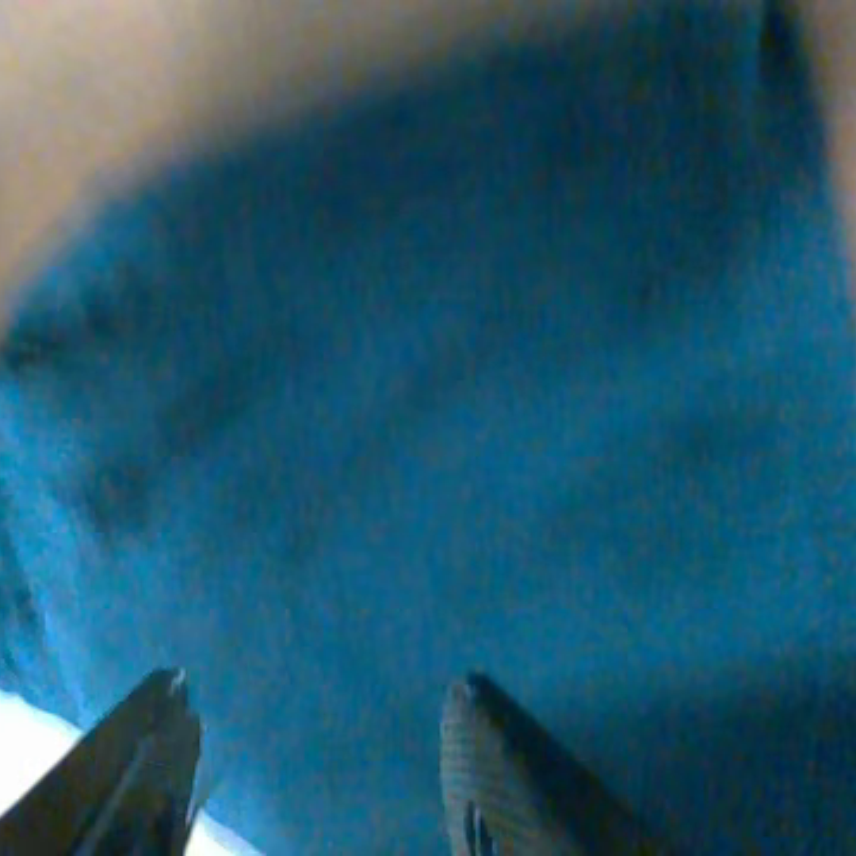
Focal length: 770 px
sideways move to the shorts located at column 467, row 407 ... Right by 4.4 cm.
fingers to the shorts located at column 467, row 407 forward along the tool axis ... 14.0 cm.
